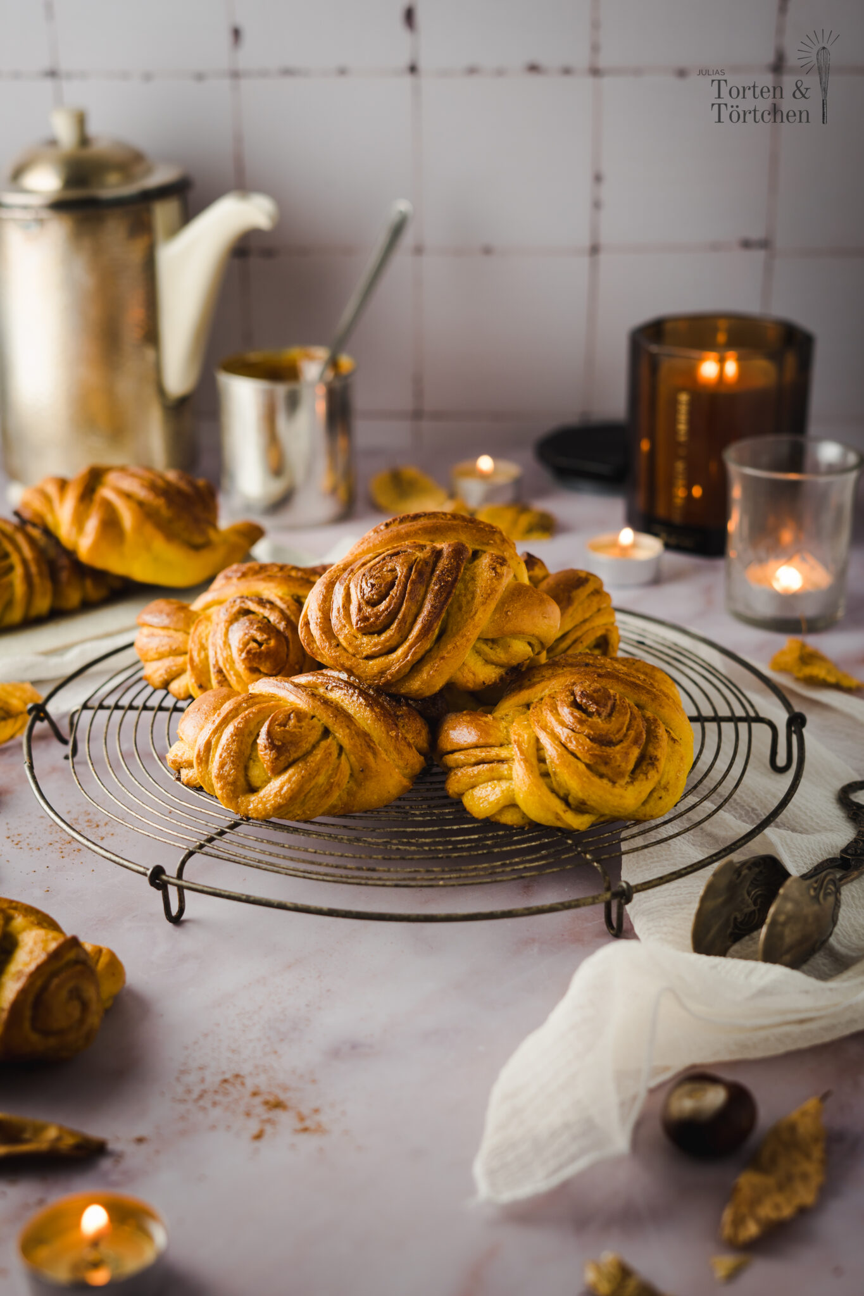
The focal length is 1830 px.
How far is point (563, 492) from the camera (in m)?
1.046
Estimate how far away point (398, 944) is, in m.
0.646
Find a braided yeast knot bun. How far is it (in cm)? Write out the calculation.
Position in the image: (299, 748)
Edge pixels: (170, 750), (426, 745)
Apparent size = √((426 − 170)² + (750 − 745)²) = 256 px
Real size ≈ 9.3 cm
Distance = focal length × real size / apparent size = 1830 × 9.3 / 256 = 66.5 cm
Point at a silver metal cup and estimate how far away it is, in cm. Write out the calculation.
Position in the image: (287, 435)
Edge pixels: (273, 352), (300, 525)
Apparent size = √((300 − 273)² + (525 − 352)²) = 175 px
Real size ≈ 9.3 cm
Distance = focal length × real size / apparent size = 1830 × 9.3 / 175 = 97.3 cm
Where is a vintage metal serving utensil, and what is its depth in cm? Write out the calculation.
Position in the image: (368, 281)
Edge pixels: (319, 381), (407, 200)
Apparent size = √((407 − 319)² + (381 − 200)²) = 201 px
Real size ≈ 10.4 cm
Distance = focal length × real size / apparent size = 1830 × 10.4 / 201 = 94.7 cm
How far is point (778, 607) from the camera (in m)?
0.867
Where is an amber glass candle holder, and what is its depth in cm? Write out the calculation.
Position in the image: (705, 414)
Edge pixels: (651, 533), (751, 315)
Apparent size = √((751 − 651)² + (533 − 315)²) = 240 px
Real size ≈ 12.3 cm
Distance = focal length × real size / apparent size = 1830 × 12.3 / 240 = 93.8 cm
